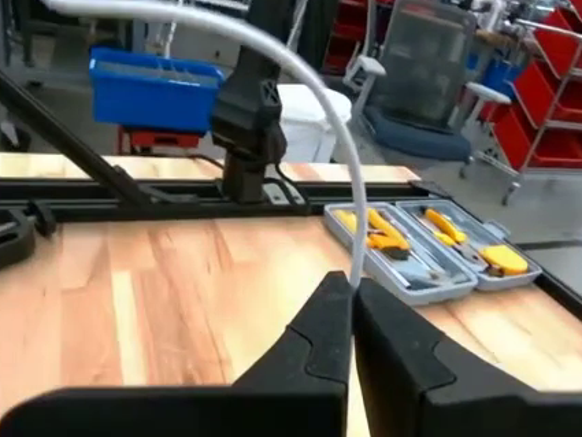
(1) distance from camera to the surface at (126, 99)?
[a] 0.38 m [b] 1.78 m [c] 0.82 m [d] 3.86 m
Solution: [b] 1.78 m
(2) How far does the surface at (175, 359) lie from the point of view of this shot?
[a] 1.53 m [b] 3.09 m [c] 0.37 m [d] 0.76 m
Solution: [c] 0.37 m
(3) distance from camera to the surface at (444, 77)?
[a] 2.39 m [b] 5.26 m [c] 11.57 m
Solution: [a] 2.39 m
